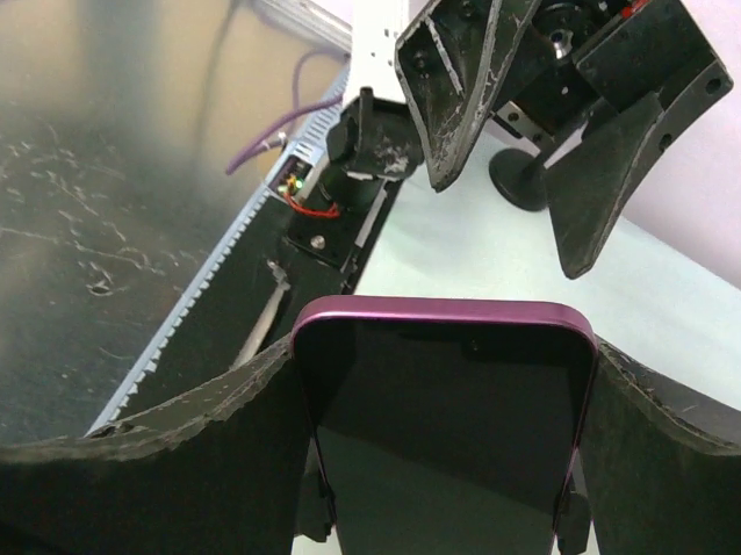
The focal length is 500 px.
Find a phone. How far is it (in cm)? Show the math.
Pixel: (446, 381)
Edge pixels: (314, 424), (581, 424)
Apparent size = 581 − 314 = 267 px
Physical size ≈ 6.7 cm
Distance = focal length × physical size ÷ apparent size = 500 × 6.7 ÷ 267 = 12.5 cm
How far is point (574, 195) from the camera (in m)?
0.256
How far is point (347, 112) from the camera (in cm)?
48.3
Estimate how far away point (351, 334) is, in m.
0.113
